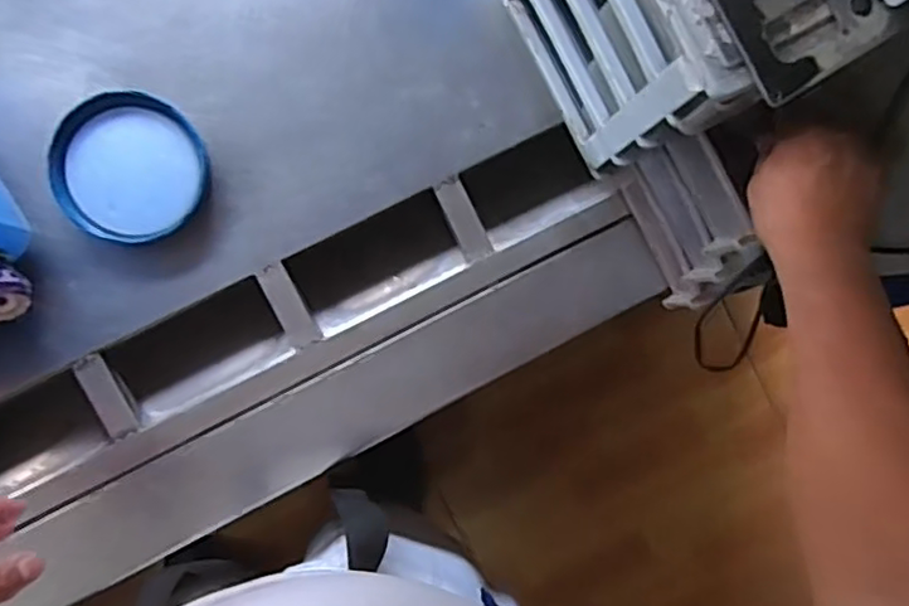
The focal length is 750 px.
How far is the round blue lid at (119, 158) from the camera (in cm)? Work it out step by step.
Edges: (48, 170), (211, 170)
Real span ≈ 14.1 cm
Apparent span = 211 - 48 = 163 px
Distance from the camera = focal length * real span / apparent span = 750 * 14.1 / 163 = 64.9 cm
